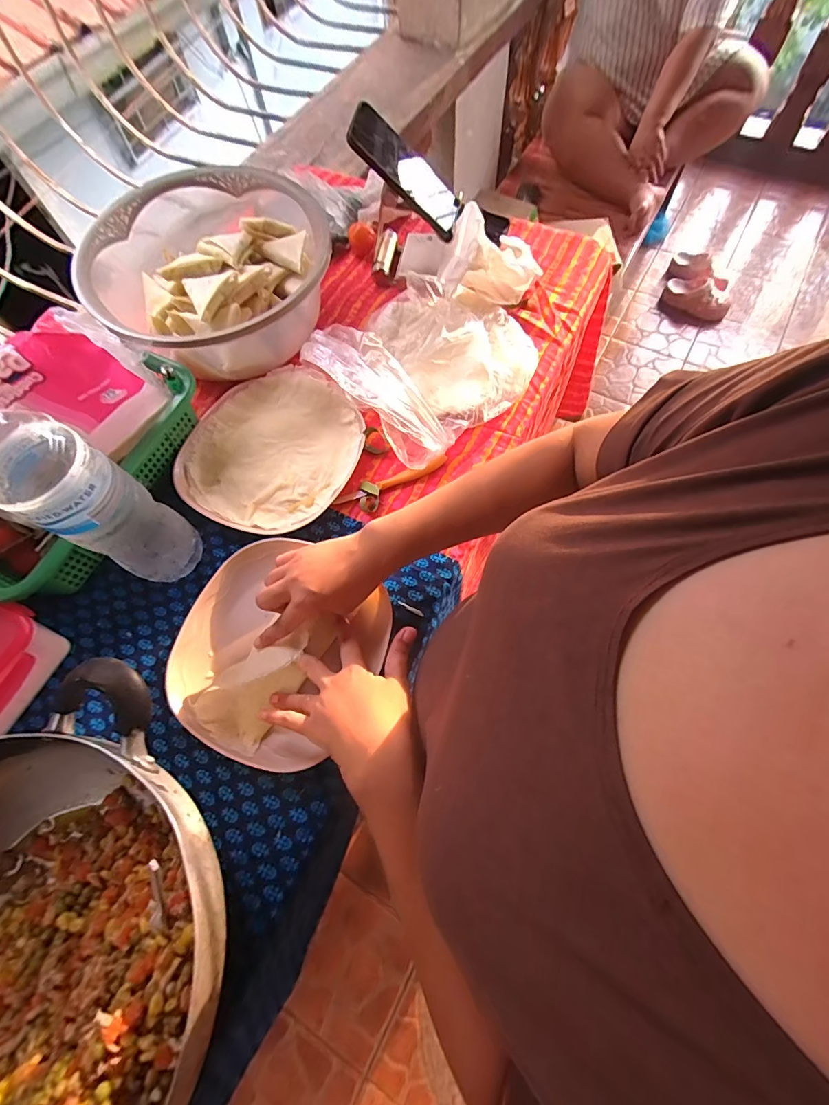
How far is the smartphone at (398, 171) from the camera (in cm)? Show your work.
Opposite edges: (352, 117), (456, 223)
Physical size across the view ≈ 18.8 cm
Size in the image = √((456 − 352)² + (223 − 117)²) = 148 px
Focal length ≈ 430 px
Depth = focal length × physical size / size in the image = 430 × 18.8 / 148 = 54.6 cm
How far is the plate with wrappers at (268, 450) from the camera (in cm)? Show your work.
Opposite edges: (324, 375), (217, 523)
Physical size across the view ≈ 22.9 cm
Size in the image = √((324 − 217)² + (523 − 375)²) = 183 px
Depth = focal length × physical size / size in the image = 430 × 22.9 / 183 = 53.8 cm
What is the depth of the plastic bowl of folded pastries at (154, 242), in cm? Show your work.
Opposite edges: (70, 270), (327, 270)
Physical size across the view ≈ 34.5 cm
Size in the image = 327 − 70 = 257 px
Depth = focal length × physical size / size in the image = 430 × 34.5 / 257 = 57.7 cm
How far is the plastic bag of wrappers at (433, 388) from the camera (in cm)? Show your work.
Opposite edges: (315, 330), (439, 457)
Physical size across the view ≈ 22.5 cm
Size in the image = √((439 − 315)² + (457 − 330)²) = 177 px
Depth = focal length × physical size / size in the image = 430 × 22.5 / 177 = 54.7 cm
